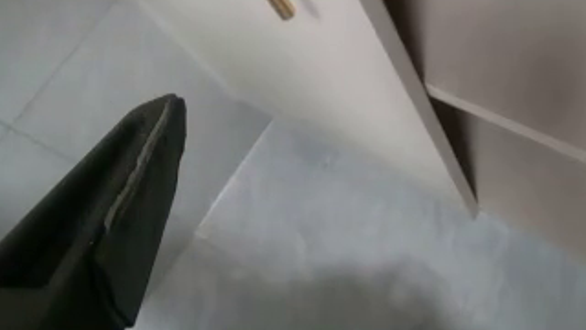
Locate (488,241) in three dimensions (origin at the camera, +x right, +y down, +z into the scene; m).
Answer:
(0.271, 0.106, 0.810)

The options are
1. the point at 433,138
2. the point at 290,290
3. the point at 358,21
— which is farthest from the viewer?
the point at 290,290

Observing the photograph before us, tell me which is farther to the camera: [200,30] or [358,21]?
[200,30]

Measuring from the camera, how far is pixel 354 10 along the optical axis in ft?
1.308

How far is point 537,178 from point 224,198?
53.6 centimetres

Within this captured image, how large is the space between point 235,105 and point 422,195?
328 mm

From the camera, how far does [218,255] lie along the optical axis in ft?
3.307

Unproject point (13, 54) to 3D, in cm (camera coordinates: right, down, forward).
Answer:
(-30.7, -12.5, 70.4)

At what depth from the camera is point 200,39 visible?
0.740m

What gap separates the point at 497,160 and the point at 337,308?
32.6 centimetres

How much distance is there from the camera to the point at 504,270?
78.7 centimetres

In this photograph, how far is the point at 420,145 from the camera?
58.1 centimetres

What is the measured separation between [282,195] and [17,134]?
39.6cm

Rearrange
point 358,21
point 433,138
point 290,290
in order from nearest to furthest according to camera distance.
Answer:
point 358,21 < point 433,138 < point 290,290

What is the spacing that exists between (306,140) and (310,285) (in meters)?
0.237

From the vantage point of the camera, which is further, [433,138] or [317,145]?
[317,145]

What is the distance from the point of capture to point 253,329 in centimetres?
93.4

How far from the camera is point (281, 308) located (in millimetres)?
924

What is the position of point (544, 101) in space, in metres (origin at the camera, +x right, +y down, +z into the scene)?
(0.196, -0.049, 0.441)

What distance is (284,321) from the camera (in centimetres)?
91.4

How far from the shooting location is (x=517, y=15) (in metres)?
0.478

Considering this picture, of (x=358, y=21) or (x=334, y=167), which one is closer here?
(x=358, y=21)

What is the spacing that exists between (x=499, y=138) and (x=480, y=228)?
16.0cm
